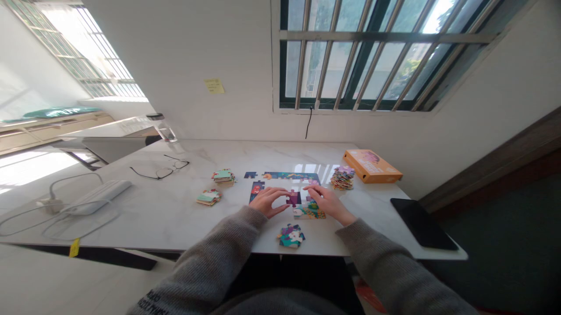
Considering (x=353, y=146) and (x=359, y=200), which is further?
(x=353, y=146)

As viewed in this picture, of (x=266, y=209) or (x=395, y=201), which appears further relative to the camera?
(x=395, y=201)

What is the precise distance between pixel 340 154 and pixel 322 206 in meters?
0.484

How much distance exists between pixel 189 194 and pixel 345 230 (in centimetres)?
49.1

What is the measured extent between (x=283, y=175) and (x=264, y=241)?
0.984ft

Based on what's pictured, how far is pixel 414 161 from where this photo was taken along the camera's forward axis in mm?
810

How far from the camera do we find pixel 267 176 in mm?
566

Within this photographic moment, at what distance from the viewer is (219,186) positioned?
49.9cm

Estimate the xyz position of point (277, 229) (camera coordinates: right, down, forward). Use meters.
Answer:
(-0.010, 0.243, 0.356)

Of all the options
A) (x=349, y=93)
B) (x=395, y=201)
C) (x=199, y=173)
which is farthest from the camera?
(x=349, y=93)

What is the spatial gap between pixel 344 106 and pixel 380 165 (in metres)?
0.518

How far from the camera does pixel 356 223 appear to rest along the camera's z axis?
0.313 metres

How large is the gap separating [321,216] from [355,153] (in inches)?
16.53

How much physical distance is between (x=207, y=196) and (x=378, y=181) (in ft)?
1.993

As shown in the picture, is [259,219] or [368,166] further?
[368,166]

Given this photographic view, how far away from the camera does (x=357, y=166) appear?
58.2 cm

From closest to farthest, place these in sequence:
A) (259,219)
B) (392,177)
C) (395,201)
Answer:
(259,219)
(395,201)
(392,177)

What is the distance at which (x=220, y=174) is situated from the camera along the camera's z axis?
0.483 metres

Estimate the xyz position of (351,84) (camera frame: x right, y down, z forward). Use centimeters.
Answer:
(37.7, -54.1, 74.4)

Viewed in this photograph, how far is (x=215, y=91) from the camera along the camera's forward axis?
675mm

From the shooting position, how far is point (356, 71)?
70.6 cm

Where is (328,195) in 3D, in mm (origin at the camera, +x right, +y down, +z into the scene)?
(124, 129, 371)

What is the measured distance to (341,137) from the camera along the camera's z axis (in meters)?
0.832
